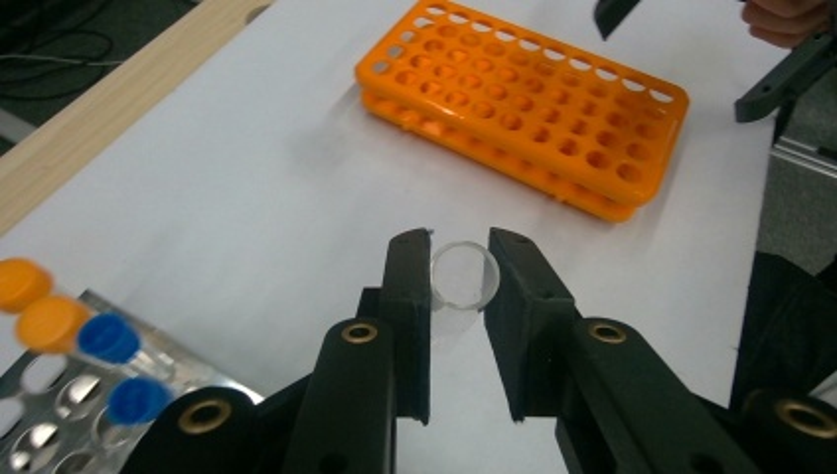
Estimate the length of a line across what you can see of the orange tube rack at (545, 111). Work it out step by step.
Real span: about 24.0 cm
Edges: (374, 49), (668, 163)
Span in the image = sqrt((668 - 374)^2 + (163 - 49)^2) = 315 px
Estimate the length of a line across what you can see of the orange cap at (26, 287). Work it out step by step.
Real span: about 1.8 cm
Edges: (26, 259), (26, 305)
Span in the image = 305 - 259 = 46 px
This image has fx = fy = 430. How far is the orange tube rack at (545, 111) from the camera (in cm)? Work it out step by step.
Depth = focal length * real span / span in the image = 430 * 24.0 / 315 = 32.8 cm
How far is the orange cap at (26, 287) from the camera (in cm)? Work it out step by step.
Depth = focal length * real span / span in the image = 430 * 1.8 / 46 = 16.8 cm
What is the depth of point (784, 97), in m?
0.194
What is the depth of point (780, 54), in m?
0.424
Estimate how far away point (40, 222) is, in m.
0.323
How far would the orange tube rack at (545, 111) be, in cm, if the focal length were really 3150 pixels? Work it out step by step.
Depth = focal length * real span / span in the image = 3150 * 24.0 / 315 = 240.0 cm
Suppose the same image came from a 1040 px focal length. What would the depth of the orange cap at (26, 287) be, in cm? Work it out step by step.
Depth = focal length * real span / span in the image = 1040 * 1.8 / 46 = 40.7 cm
